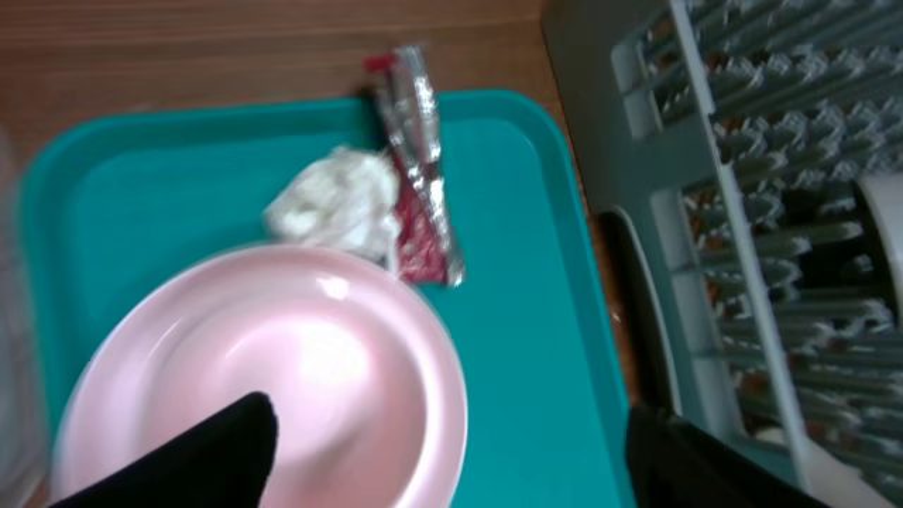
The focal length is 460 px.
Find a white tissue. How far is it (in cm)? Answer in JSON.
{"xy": [330, 212], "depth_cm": 23.2}
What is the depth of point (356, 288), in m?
0.244
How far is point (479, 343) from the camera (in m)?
0.289
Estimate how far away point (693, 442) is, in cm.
7.3
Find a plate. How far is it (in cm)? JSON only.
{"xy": [284, 322], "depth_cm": 23.8}
